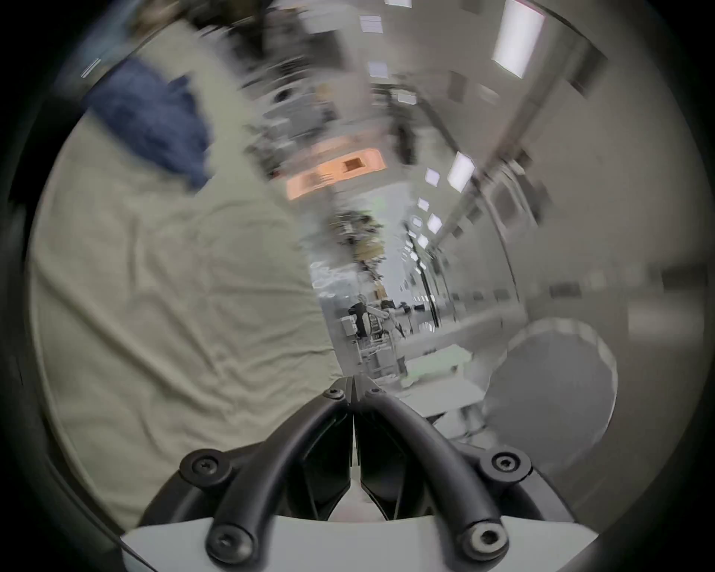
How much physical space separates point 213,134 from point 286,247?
1.844 ft

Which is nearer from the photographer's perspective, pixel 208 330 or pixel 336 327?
pixel 208 330

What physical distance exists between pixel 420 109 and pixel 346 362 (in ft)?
28.440

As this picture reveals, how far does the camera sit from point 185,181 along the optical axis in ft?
1.118

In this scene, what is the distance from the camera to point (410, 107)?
19.407 feet

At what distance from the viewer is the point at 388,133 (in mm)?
6629

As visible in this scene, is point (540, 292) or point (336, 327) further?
point (540, 292)

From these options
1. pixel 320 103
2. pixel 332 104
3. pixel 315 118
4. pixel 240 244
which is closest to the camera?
pixel 240 244

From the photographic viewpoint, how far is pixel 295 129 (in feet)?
7.359

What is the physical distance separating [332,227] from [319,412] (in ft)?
19.576

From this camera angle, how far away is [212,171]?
44.9cm

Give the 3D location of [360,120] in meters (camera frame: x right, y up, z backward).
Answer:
(0.092, 6.153, -6.267)

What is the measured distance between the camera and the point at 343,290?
4.755 m

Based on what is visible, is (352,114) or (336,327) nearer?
(336,327)

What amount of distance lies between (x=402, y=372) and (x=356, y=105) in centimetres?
847.3

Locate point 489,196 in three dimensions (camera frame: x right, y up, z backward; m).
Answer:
(2.437, 1.669, -3.188)

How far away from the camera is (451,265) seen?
7963 mm

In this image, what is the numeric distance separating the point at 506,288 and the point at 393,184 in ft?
17.317

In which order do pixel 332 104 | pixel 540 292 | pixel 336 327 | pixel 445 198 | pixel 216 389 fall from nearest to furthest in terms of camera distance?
pixel 216 389
pixel 336 327
pixel 540 292
pixel 332 104
pixel 445 198

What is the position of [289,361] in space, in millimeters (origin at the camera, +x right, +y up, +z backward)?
(-224, -246, -648)

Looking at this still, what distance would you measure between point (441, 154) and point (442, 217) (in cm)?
247.2

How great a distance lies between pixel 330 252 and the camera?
4605 millimetres

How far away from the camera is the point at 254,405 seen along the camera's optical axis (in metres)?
0.408
